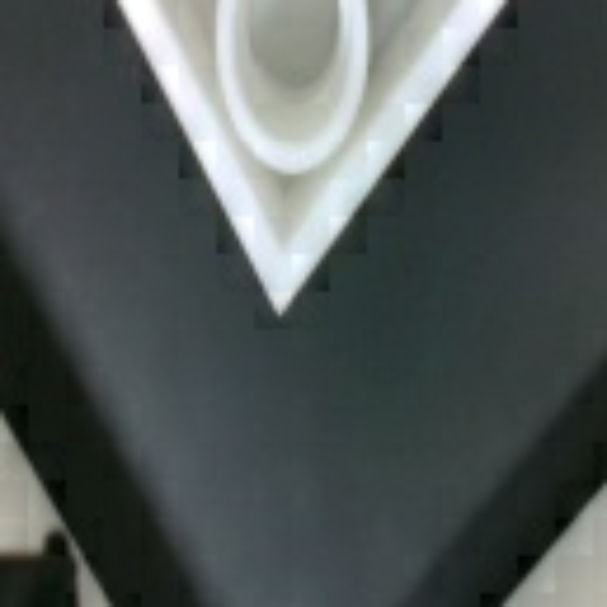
The depth of point (519,345) is 196 mm.
The depth of point (538,44) is 180 mm.
The depth of point (515,63) is 181 mm.
